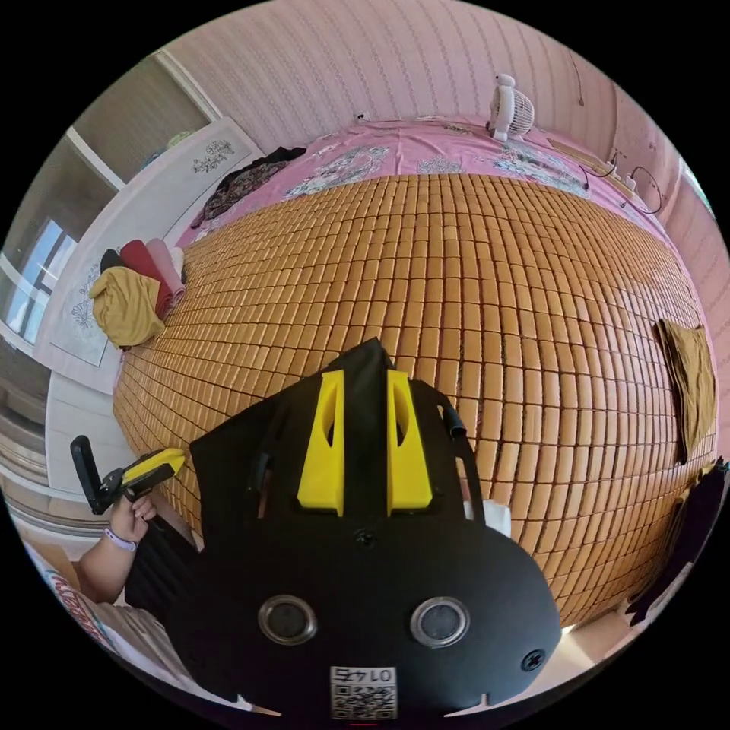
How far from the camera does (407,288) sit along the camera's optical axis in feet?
0.940

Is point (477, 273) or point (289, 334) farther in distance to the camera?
point (289, 334)

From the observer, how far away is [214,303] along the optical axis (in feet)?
1.359

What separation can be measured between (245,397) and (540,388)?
0.399m

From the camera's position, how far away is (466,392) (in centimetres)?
21.7

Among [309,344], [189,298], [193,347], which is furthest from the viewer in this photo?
[189,298]

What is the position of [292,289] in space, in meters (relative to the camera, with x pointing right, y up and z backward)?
(-0.133, 0.147, -0.353)

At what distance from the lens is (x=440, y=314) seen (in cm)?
25.9

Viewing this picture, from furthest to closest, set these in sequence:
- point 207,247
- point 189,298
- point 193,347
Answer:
1. point 207,247
2. point 189,298
3. point 193,347

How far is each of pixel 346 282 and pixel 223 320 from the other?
0.911 ft

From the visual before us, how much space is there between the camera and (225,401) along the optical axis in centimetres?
30.7

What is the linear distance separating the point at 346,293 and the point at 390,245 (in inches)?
4.61

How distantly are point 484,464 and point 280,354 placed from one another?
0.305 m

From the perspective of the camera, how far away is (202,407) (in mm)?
321

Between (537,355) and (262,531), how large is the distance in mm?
290

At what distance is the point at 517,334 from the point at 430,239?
0.683 ft

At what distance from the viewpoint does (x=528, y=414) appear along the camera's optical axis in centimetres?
19.0

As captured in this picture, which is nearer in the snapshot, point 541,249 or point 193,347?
point 541,249

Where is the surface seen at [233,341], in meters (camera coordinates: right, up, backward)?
(-0.247, 0.057, -0.350)

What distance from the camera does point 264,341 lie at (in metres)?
0.328

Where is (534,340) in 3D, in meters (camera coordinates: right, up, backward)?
(0.207, 0.039, -0.213)

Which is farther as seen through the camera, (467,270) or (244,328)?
(244,328)

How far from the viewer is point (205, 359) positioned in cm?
35.9
